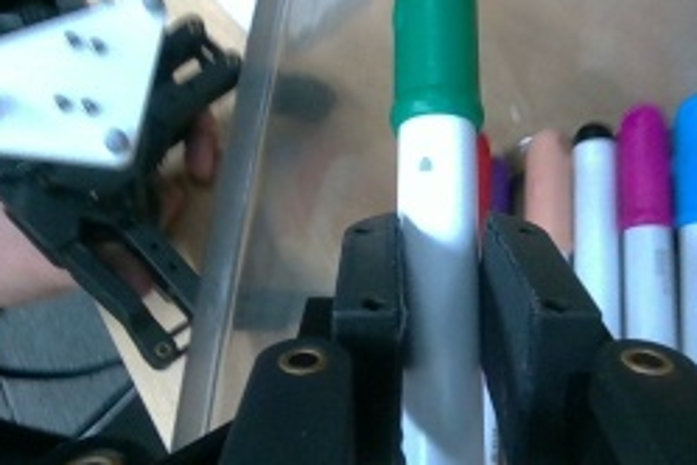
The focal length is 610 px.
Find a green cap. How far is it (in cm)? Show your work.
Position in the image: (432, 32)
Edge pixels: (392, 21), (476, 19)
Apparent size = √((476 − 392)² + (21 − 19)²) = 84 px
Physical size ≈ 1.5 cm
Distance from the camera = focal length × physical size ÷ apparent size = 610 × 1.5 ÷ 84 = 10.9 cm
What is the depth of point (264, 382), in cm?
6.9
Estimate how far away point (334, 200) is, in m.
0.278
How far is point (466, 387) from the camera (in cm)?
9.1
